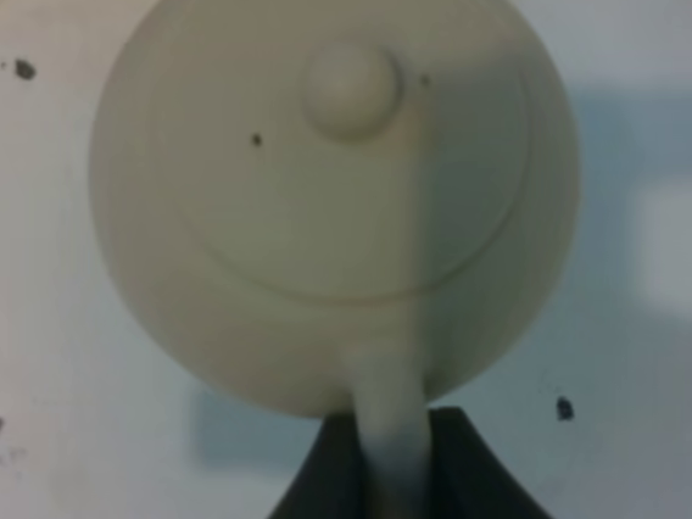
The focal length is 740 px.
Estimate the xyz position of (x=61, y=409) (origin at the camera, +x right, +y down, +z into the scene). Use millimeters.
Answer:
(-78, 41, 207)

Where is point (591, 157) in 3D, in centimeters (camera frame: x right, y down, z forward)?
(8.2, -3.4, 24.8)

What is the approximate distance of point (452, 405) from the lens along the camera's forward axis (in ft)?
0.76

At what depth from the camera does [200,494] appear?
21.6 centimetres

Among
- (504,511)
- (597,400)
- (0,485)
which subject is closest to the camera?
(504,511)

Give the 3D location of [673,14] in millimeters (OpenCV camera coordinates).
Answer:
(112, -84, 254)

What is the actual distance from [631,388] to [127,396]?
0.532 feet

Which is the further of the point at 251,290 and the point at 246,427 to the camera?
the point at 246,427

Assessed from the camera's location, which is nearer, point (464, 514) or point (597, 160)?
point (464, 514)

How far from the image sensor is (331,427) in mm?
109

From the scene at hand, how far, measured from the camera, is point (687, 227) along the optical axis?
257 mm

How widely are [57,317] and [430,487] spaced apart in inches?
5.49

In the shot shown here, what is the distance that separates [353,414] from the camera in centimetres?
11.2

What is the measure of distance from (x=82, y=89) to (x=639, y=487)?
21.7cm

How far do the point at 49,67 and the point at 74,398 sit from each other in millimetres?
92

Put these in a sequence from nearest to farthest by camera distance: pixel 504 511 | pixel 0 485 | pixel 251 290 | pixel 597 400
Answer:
1. pixel 504 511
2. pixel 251 290
3. pixel 0 485
4. pixel 597 400

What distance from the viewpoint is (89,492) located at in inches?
8.22

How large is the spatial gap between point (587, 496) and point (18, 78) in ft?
0.71

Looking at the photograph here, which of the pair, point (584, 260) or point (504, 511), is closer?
point (504, 511)

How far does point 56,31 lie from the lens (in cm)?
20.9

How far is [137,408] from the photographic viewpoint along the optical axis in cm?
21.2

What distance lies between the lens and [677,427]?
0.25 metres

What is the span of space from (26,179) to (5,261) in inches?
0.90
